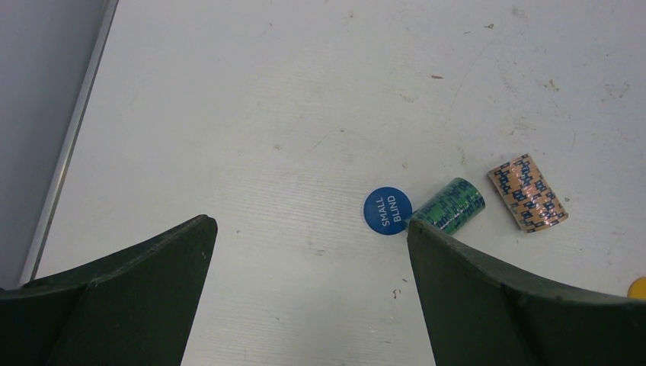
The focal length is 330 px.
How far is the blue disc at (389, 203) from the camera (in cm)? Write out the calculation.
Physical span ≈ 4.9 cm
Endpoints: (377, 232), (396, 188)
Span in the image = √((396 - 377)² + (232 - 188)²) = 48 px
Distance = focal length × physical span / span in the image = 330 × 4.9 / 48 = 33.7 cm
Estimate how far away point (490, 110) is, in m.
0.36
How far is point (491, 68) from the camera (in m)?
0.37
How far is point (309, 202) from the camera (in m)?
0.34
